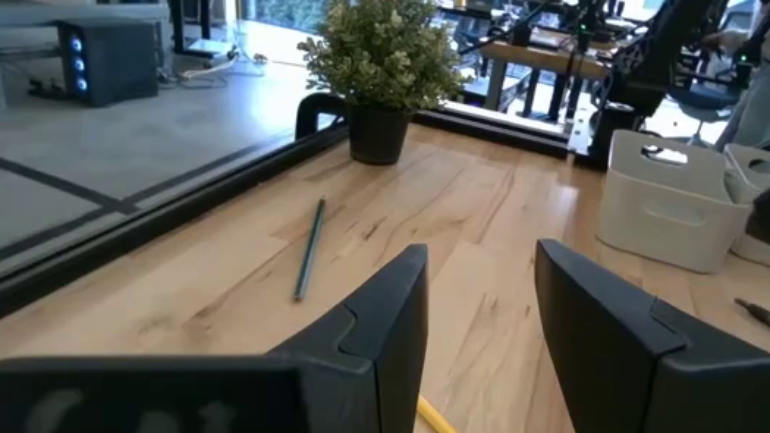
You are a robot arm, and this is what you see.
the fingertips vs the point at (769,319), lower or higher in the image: Higher.
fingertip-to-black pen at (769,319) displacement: Right by 11 inches, down by 8 inches and forward by 10 inches.
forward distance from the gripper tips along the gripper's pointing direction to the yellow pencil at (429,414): 5 inches.
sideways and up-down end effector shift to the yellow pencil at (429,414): Left by 1 inch and down by 7 inches.
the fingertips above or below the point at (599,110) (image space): Below.
